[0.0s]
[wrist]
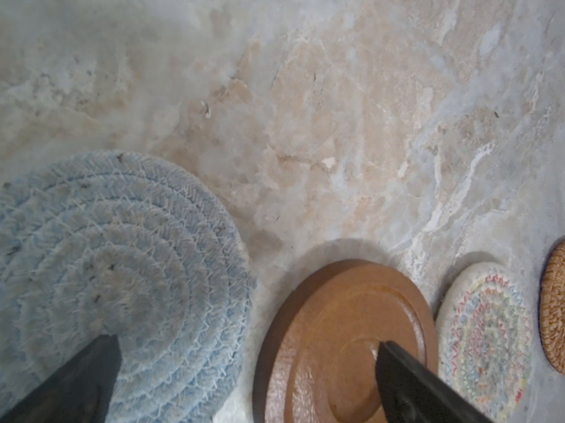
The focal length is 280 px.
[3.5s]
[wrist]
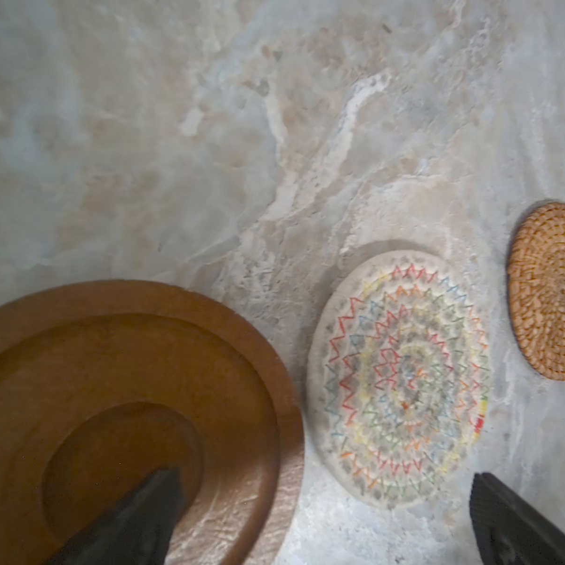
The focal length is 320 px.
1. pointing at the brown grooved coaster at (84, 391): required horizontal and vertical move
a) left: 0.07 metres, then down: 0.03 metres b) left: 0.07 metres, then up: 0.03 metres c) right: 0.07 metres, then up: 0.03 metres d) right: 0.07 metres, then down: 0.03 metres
b)
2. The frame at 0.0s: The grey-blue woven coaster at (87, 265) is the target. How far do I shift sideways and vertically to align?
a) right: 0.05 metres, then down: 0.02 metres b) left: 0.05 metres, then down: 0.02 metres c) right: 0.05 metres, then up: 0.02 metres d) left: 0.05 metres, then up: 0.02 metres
d)
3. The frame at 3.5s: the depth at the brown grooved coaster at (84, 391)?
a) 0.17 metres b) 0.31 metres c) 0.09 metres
c)
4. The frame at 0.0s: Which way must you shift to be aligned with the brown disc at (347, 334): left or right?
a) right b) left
a)
